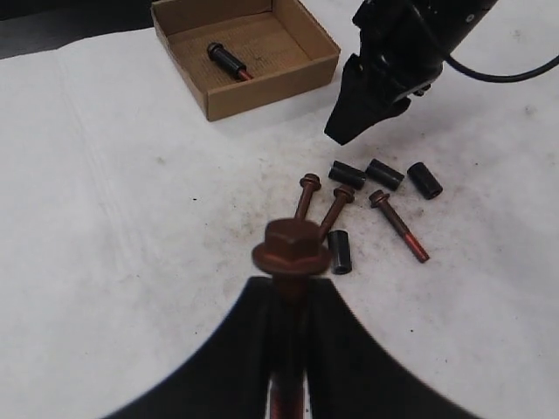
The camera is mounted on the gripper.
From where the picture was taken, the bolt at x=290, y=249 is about 99 mm away.
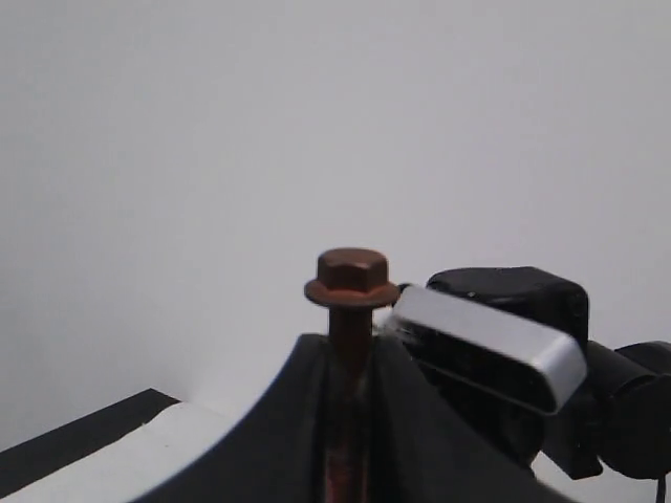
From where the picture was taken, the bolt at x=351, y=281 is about 106 mm away.
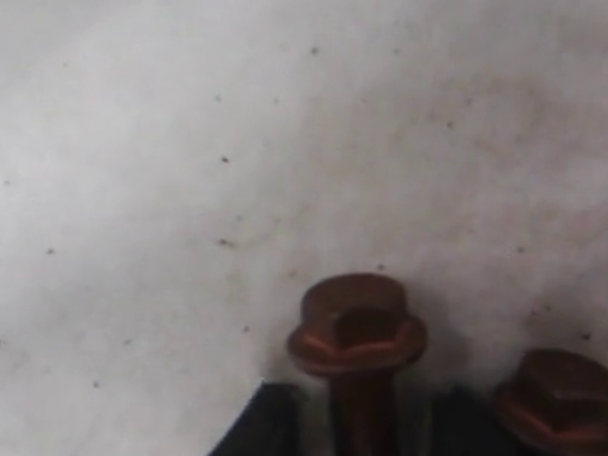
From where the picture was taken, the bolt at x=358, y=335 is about 102 mm away.
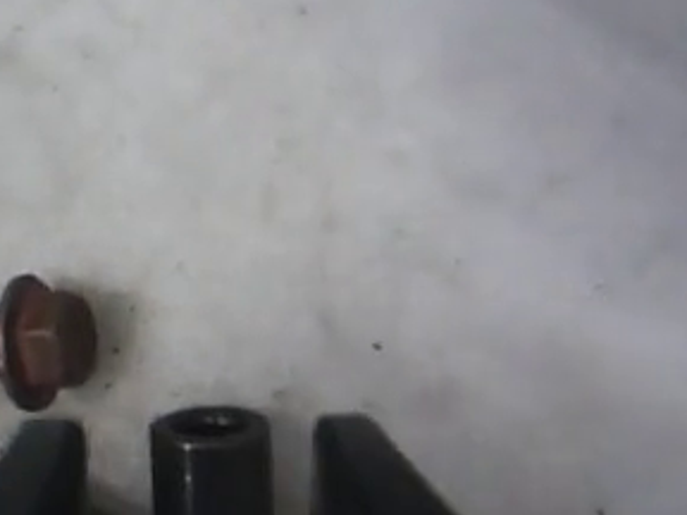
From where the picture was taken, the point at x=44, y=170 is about 177 mm away.
